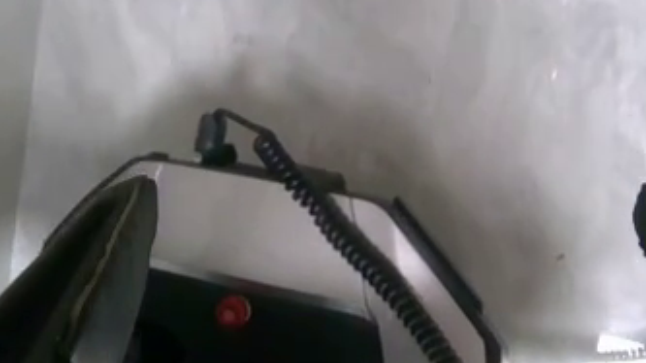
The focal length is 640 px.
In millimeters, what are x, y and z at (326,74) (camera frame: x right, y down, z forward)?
(6, -128, 775)

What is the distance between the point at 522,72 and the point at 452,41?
0.285ft

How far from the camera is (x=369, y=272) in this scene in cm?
49.7

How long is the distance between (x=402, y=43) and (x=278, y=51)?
154 millimetres

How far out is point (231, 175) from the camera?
21.21 inches

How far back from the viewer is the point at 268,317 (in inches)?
21.05

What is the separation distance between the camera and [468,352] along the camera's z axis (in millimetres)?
498

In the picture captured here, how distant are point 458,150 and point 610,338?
274 millimetres

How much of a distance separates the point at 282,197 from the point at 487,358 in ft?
0.697

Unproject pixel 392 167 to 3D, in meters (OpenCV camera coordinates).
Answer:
(0.084, -0.015, 0.756)

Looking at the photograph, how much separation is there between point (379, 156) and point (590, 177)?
0.241m

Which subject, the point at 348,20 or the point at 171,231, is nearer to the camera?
the point at 171,231

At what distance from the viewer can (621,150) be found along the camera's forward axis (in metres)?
0.682

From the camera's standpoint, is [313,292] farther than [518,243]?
No

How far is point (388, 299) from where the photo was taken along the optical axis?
0.494 m

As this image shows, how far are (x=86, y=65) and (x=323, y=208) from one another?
1.677 feet

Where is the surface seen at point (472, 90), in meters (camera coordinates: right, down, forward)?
(0.172, -0.104, 0.726)

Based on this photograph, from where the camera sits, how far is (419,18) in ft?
2.430

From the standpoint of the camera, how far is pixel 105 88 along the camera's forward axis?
86.1 centimetres

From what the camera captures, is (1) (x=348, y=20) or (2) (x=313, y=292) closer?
(2) (x=313, y=292)

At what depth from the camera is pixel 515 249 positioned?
2.358ft
